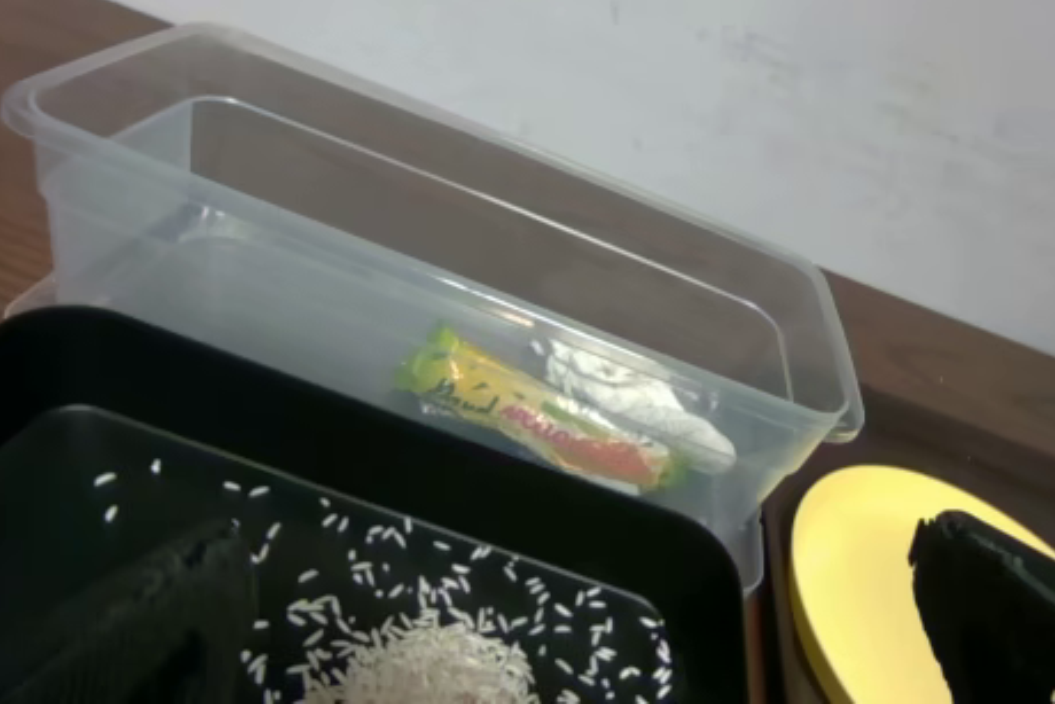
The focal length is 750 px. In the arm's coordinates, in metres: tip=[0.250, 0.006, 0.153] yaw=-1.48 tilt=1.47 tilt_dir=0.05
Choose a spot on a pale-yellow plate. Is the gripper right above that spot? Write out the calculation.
Pale-yellow plate: at (865, 505)
Spot straight below the gripper: below the picture
Error right in the picture ≈ 0.209 m
Error up in the picture ≈ 0.194 m
Picture right, in the arm's axes = (cos(yaw), sin(yaw)) = (cos(-1.48), sin(-1.48)) = (0.091, -0.996)
Picture up, in the arm's axes = (-sin(yaw), cos(yaw)) = (0.996, 0.091)
Move = error right * picture right + error up * picture up = 0.209 * (0.091, -0.996) + 0.194 * (0.996, 0.091) = (0.212, -0.191) m
Target = tip + move = (0.250, 0.006) + (0.212, -0.191) = (0.462, -0.185) m
Distance to move = sqrt(0.212^2 + (-0.191)^2) = 0.285 m
Lined up (within 0.02 m)? 0.285 >= 0.02, so no
